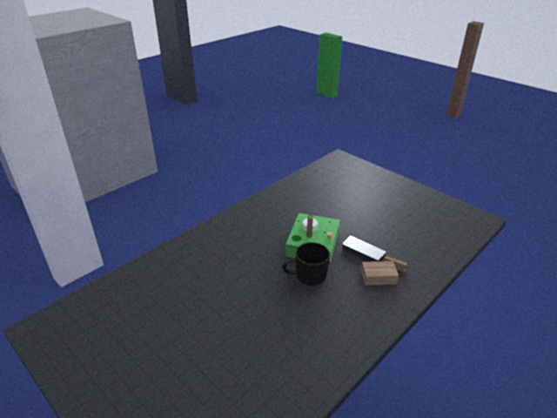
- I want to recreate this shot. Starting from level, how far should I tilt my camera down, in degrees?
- 36°.
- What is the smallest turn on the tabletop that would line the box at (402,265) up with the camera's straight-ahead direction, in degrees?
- 61°.
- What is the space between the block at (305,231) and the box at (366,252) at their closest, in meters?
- 0.021m.
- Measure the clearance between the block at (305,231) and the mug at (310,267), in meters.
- 0.010m.
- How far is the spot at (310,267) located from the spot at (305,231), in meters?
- 0.165m.
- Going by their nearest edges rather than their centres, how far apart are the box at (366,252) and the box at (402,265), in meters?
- 0.010m.
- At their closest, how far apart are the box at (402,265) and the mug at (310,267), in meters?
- 0.152m.
